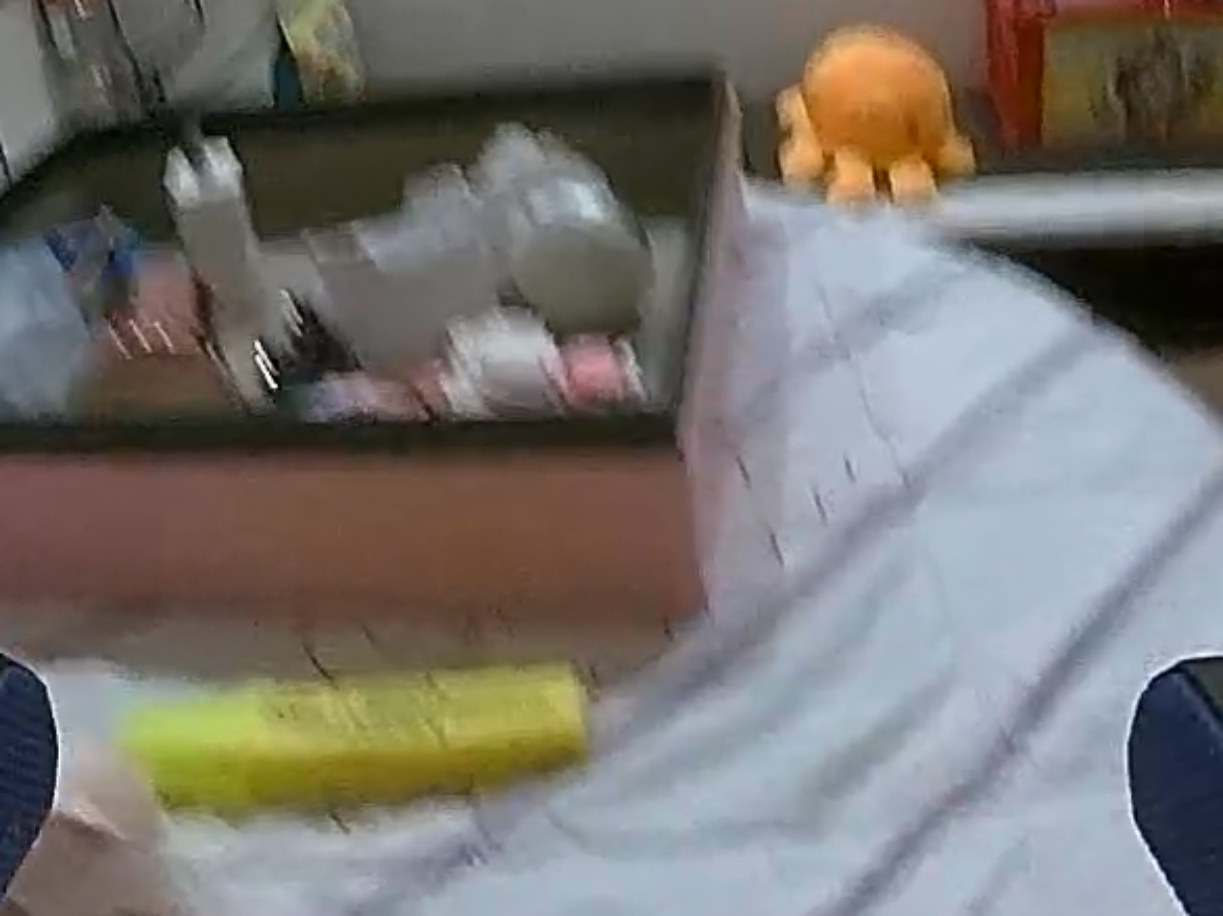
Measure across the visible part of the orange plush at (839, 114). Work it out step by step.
True size ~ 17.2 cm
Opposite edges: (777, 114), (952, 114)
Apparent size = 952 - 777 = 175 px
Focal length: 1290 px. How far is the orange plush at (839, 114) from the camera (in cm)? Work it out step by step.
Depth = focal length * true size / apparent size = 1290 * 17.2 / 175 = 126.8 cm
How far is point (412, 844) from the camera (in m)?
0.235
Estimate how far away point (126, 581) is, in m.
0.308
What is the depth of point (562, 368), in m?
0.342
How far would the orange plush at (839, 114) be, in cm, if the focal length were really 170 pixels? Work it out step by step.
Depth = focal length * true size / apparent size = 170 * 17.2 / 175 = 16.7 cm
